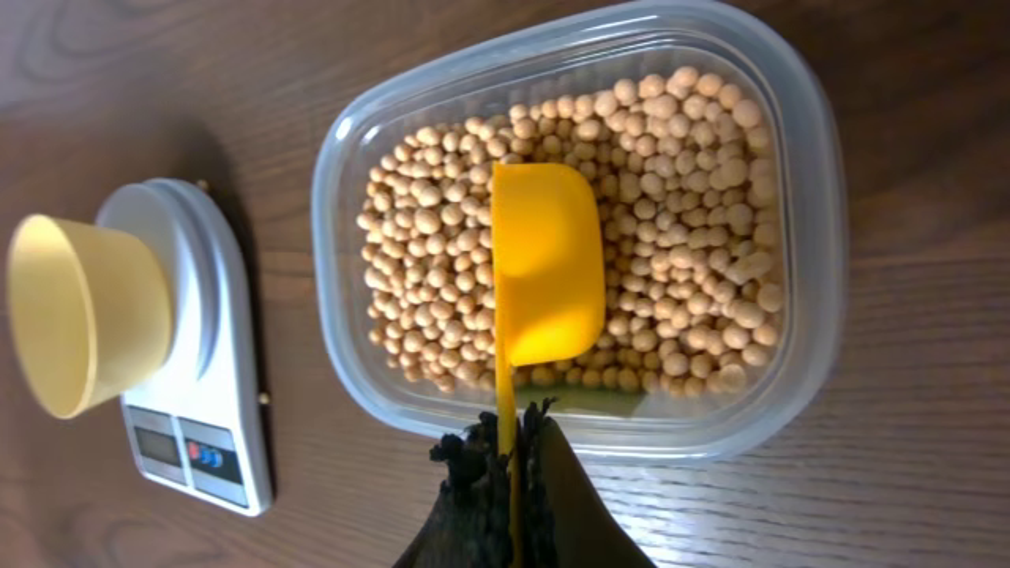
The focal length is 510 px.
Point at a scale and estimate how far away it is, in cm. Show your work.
Position in the image: (191, 411)
Edge pixels: (162, 179), (205, 500)
Apparent size = √((205 − 162)² + (500 − 179)²) = 324 px
Actual size ≈ 21.9 cm
Depth = focal length × actual size ÷ apparent size = 510 × 21.9 ÷ 324 = 34.5 cm
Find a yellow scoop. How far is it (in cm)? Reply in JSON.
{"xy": [545, 220], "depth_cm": 13.8}
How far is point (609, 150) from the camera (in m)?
0.15
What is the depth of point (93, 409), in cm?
46.7
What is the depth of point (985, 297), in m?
0.15
